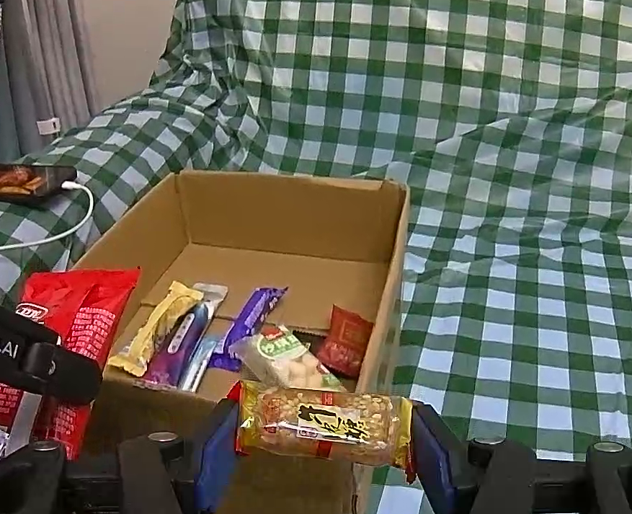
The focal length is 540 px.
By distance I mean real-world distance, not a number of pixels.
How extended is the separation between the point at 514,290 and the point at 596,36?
0.42m

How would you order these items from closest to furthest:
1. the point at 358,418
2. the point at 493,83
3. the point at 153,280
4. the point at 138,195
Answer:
the point at 358,418 → the point at 153,280 → the point at 138,195 → the point at 493,83

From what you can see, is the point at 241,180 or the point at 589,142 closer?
the point at 241,180

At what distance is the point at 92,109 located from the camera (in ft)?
3.85

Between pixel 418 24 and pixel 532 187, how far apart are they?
0.974ft

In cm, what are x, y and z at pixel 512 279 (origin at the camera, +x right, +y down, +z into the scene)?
(23.1, 2.5, 60.9)

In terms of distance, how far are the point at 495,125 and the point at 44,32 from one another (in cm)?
91.2

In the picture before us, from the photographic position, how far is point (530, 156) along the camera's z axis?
0.71 m

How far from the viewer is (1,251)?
1.496 feet

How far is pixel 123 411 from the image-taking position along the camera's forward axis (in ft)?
1.10

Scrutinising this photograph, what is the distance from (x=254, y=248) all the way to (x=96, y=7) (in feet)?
2.75

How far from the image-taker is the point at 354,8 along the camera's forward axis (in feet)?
2.54

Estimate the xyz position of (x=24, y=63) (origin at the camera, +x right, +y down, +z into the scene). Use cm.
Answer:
(-55.4, -37.6, 87.5)

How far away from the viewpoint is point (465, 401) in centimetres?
45.6

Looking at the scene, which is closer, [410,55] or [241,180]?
[241,180]

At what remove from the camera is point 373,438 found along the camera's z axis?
0.13m

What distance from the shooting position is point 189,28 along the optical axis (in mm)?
853

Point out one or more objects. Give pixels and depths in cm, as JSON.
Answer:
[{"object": "checked sofa cover", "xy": [620, 273], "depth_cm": 59.9}, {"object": "gold peanut bar", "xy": [325, 424], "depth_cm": 13.2}]
